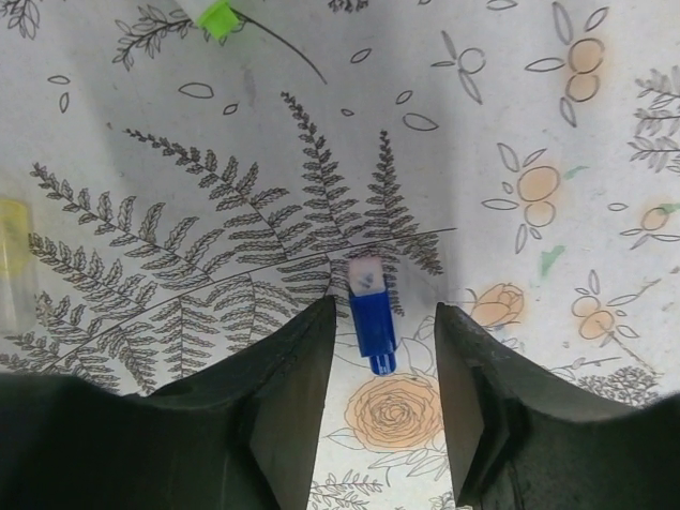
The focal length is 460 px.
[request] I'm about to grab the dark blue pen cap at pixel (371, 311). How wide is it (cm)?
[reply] 1.2
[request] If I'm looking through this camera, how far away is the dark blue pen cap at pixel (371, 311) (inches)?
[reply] 5.9
